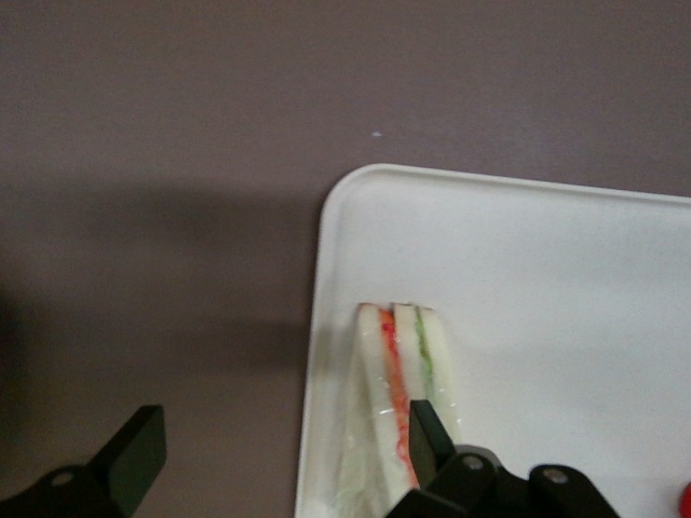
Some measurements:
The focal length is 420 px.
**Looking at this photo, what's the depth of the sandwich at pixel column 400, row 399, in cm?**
21.9 centimetres

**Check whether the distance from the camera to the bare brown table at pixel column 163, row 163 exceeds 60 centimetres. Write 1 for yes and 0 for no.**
0

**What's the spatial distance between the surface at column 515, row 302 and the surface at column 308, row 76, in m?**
0.182 metres

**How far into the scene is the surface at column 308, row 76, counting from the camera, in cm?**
23.3 centimetres

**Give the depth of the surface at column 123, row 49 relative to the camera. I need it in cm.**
22.9 centimetres

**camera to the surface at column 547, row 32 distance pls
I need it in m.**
0.231 metres

